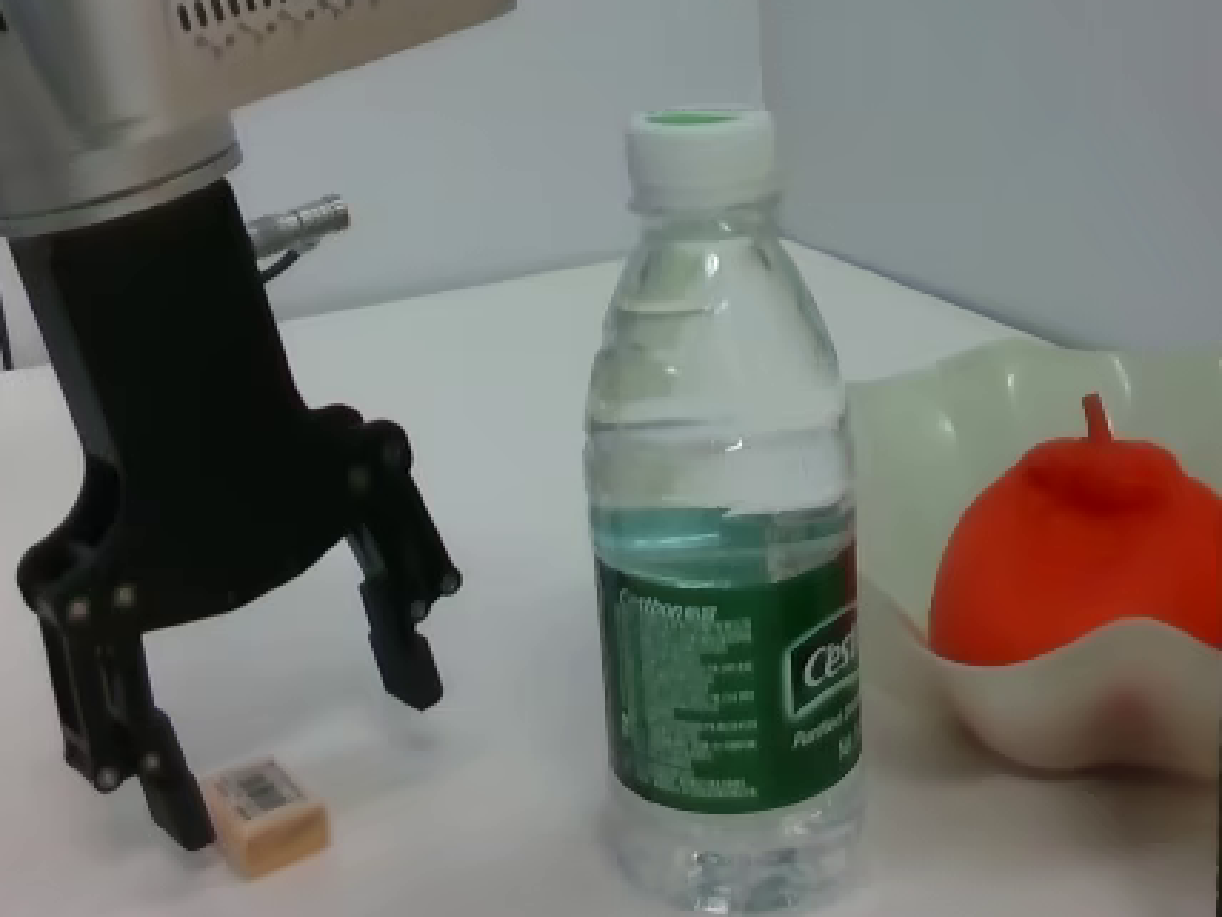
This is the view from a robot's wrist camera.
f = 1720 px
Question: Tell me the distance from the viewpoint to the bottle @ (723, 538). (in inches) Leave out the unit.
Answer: 14.3

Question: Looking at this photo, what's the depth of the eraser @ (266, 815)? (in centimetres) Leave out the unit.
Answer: 41.5

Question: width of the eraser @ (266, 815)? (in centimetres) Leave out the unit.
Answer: 2.5

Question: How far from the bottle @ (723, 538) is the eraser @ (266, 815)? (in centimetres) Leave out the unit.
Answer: 14.2

